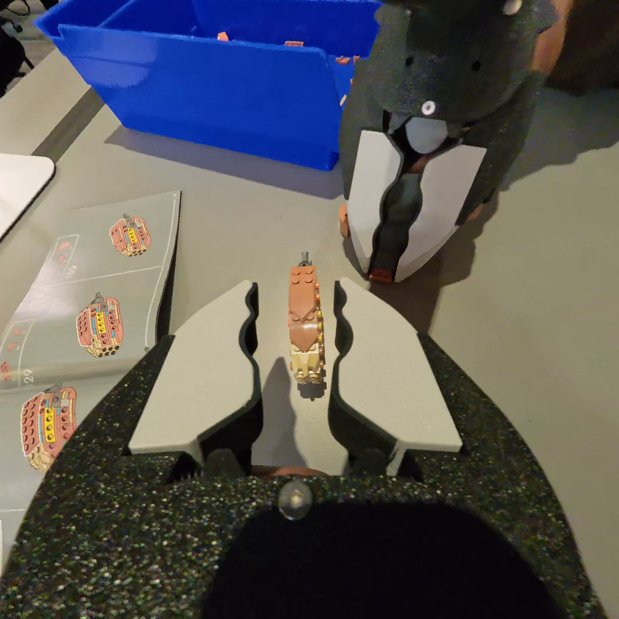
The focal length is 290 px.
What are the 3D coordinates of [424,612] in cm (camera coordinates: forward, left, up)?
(4.0, -1.5, -4.0)

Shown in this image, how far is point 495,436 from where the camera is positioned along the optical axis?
0.217 ft

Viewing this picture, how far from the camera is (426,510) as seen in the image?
0.05m

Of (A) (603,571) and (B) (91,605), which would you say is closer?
(B) (91,605)

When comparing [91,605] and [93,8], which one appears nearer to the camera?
[91,605]

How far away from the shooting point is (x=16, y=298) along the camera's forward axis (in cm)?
24.6

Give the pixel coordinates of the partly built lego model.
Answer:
(303,326)

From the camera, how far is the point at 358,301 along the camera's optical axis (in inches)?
4.32

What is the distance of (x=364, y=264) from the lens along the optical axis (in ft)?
0.69

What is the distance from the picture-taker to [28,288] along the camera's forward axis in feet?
0.81

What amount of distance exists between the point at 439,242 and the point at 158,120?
312 millimetres

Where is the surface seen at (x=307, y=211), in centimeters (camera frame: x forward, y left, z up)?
(25.6, 0.3, 8.9)

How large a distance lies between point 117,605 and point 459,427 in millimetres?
68

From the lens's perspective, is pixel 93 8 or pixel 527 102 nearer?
pixel 527 102

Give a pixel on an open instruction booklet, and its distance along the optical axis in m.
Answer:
(77, 294), 0.228 m

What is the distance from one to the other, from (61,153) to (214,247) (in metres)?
0.26

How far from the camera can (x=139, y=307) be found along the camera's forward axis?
0.692 feet

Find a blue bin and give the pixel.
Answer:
(214, 82)

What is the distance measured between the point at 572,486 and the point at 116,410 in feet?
0.71

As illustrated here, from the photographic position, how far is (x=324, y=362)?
190 millimetres
